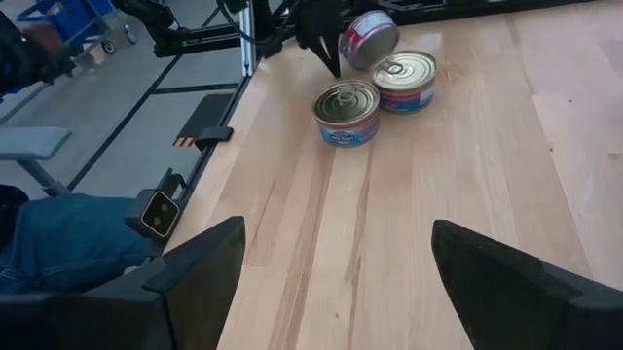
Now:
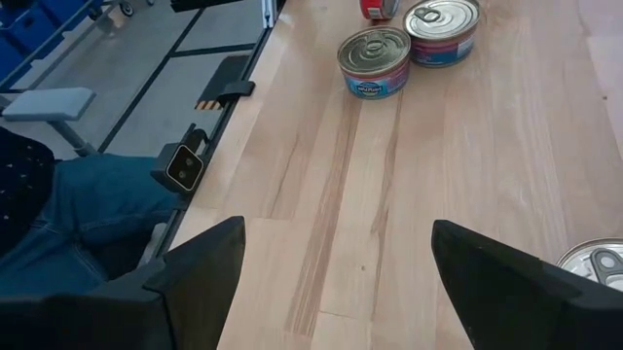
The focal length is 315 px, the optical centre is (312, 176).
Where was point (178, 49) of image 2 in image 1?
[159, 86]
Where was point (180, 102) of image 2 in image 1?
[158, 139]
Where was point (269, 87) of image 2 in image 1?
[247, 133]
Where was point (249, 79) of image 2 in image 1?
[228, 125]
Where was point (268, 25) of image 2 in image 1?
[247, 73]
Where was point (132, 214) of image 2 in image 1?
[102, 257]
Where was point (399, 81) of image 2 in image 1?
[370, 131]
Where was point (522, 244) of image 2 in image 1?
hidden
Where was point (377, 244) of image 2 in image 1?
[350, 291]
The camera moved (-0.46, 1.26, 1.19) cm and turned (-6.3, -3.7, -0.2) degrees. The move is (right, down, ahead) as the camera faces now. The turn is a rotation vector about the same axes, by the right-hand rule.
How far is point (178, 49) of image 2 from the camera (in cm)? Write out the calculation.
Same point in image 1: (159, 86)
Lens distortion: small
Corrected for the turn = (159, 86) rotated by (6.3, 3.7, 0.2) degrees = (179, 50)
Shift in x = 179 - 178 = 1 px, too small to triangulate
Estimated depth ≈ 239.3 cm
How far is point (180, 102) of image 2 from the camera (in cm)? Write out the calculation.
Same point in image 1: (158, 139)
Lens distortion: small
Corrected for the turn = (158, 139) rotated by (6.3, 3.7, 0.2) degrees = (180, 104)
Shift in y = 104 - 102 = 2 px, too small to triangulate
Estimated depth ≈ 198.0 cm
